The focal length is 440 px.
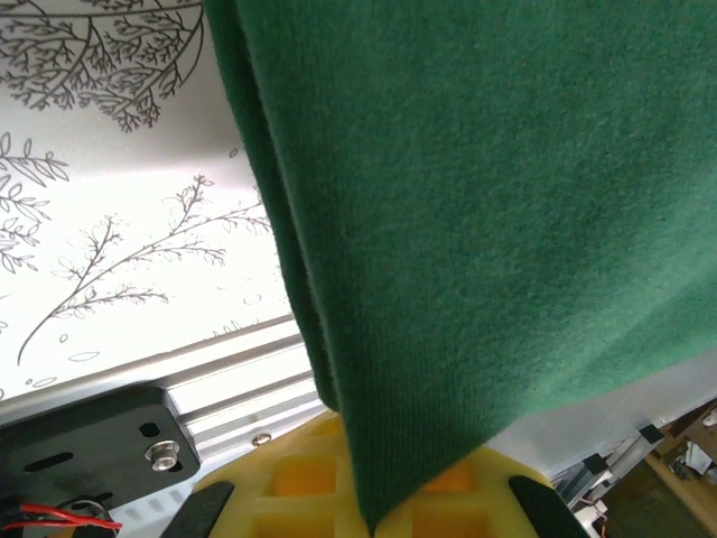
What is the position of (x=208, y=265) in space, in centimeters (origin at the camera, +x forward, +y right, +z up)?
(14.4, -5.1, 0.2)

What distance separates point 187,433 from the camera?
0.20m

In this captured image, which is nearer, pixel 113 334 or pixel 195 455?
pixel 113 334

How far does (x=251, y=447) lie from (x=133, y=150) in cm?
17.6

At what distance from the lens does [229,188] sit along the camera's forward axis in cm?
12.9

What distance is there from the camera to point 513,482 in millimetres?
61

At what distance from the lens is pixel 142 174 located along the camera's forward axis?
0.12 m

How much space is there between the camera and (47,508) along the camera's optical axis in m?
0.18

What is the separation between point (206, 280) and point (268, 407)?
9.2 centimetres

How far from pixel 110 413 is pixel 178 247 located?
0.08 m

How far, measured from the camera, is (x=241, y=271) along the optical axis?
0.496 ft

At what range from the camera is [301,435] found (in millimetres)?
78

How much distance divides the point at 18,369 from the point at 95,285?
42 mm

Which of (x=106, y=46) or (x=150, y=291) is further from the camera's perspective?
(x=150, y=291)

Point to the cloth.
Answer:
(482, 224)

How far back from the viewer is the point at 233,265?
148 mm

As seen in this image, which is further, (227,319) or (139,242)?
(227,319)

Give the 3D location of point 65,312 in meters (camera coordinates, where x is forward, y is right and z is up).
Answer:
(0.133, -0.091, -0.013)
